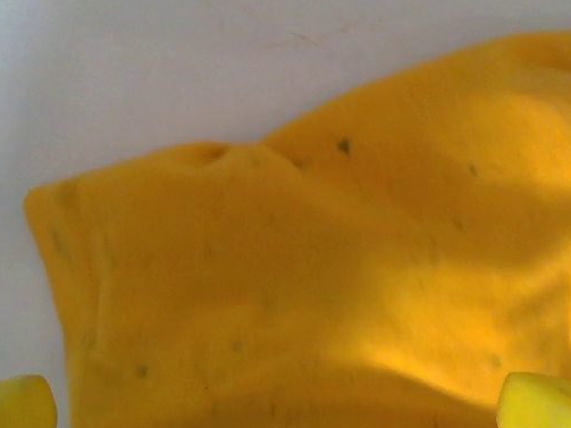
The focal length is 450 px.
* **the orange cloth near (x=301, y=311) distance from fingertips:** 5 cm.
